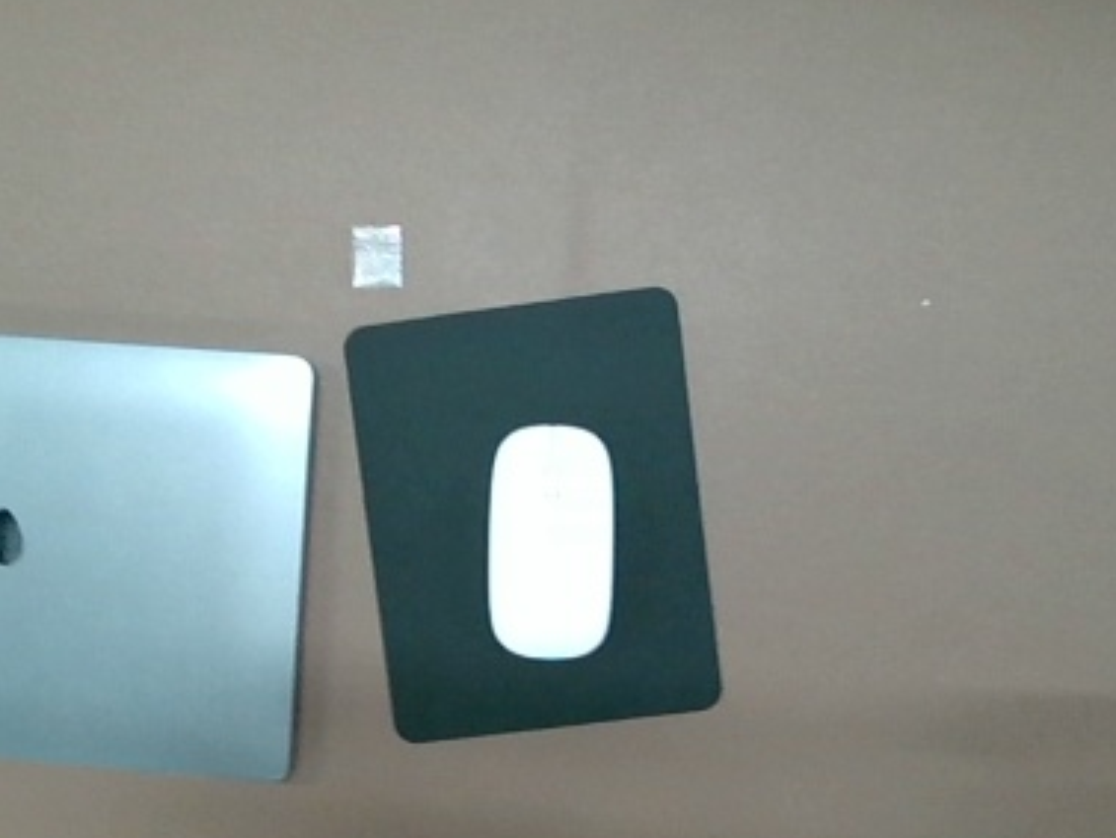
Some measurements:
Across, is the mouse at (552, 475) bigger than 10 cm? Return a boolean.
False
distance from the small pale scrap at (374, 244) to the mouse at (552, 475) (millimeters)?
Approximately 142 mm
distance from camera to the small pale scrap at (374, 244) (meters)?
Approximately 0.559 m
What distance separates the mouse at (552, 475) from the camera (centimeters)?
Approximately 55.5 cm
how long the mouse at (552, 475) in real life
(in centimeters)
Approximately 11.4 cm
